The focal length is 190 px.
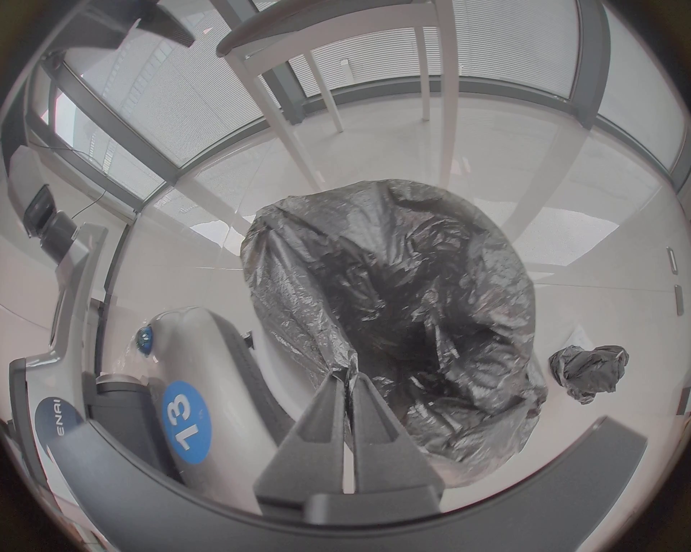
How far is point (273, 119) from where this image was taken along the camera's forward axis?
294 millimetres

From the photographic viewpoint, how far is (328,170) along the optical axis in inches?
21.85

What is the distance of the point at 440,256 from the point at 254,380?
24.4 cm

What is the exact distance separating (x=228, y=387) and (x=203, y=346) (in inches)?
2.37

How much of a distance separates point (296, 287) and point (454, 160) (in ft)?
1.849

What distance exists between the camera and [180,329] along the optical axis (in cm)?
19.1

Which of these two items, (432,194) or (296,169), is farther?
(296,169)

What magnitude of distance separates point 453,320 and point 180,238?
3.834 feet

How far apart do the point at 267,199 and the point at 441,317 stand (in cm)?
66.5

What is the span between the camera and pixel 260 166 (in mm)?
718

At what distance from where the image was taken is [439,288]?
13.9 centimetres

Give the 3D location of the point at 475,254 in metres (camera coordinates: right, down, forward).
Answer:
(0.094, -0.016, 0.117)

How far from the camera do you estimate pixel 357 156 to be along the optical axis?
538 millimetres

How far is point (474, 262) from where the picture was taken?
4.55 inches

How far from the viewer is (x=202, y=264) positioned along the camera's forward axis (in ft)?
2.038

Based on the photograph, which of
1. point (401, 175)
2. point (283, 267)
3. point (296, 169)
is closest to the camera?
point (283, 267)

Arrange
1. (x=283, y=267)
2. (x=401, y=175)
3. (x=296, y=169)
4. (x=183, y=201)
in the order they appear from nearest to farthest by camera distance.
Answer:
(x=283, y=267) → (x=401, y=175) → (x=296, y=169) → (x=183, y=201)

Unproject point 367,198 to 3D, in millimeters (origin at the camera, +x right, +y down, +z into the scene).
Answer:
(19, -64, 146)

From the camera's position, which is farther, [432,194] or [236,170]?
[236,170]

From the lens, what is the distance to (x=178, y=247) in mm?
756

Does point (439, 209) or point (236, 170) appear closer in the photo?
point (439, 209)

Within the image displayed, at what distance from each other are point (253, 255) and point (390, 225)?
0.388ft

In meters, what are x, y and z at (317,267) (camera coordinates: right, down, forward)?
(-0.020, -0.007, 0.142)
